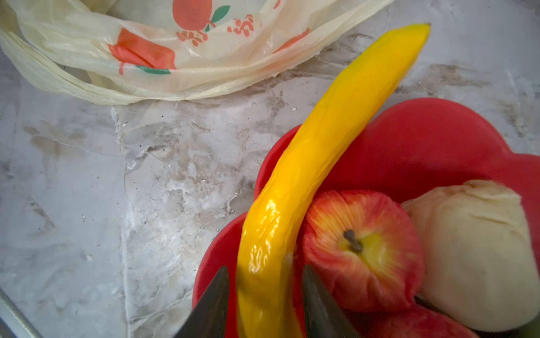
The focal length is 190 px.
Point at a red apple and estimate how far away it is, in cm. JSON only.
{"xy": [362, 251], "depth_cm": 9.2}
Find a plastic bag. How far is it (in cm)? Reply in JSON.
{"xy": [164, 49], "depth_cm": 12.4}
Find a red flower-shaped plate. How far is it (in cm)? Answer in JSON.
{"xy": [430, 144], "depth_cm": 13.2}
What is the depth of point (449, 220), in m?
0.100
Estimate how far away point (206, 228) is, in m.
0.160
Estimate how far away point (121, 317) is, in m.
0.152
